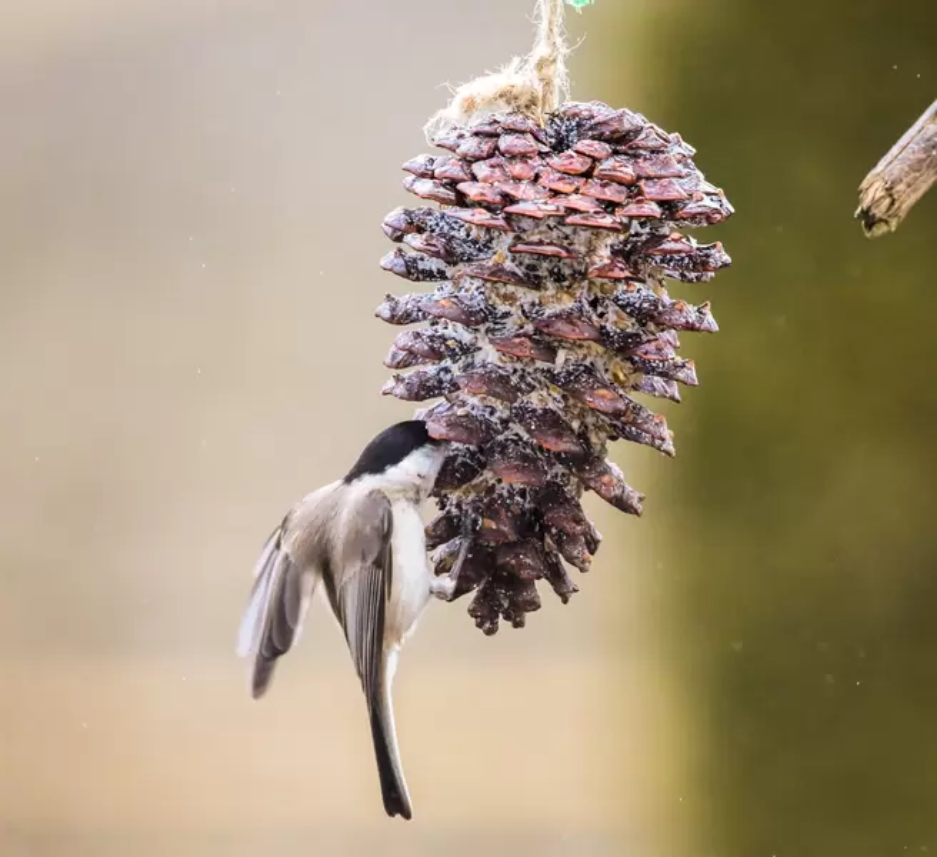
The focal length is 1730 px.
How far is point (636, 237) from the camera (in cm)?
44.5
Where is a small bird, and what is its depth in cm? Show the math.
Position in the image: (356, 577)
Edge pixels: (382, 432), (384, 809)
Span in pixels = √((384 - 382)² + (809 - 432)²) = 377 px
Physical span ≈ 11.6 cm
Depth = focal length × physical span / span in pixels = 1730 × 11.6 / 377 = 53.2 cm
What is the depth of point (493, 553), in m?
0.46
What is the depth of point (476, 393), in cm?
43.4
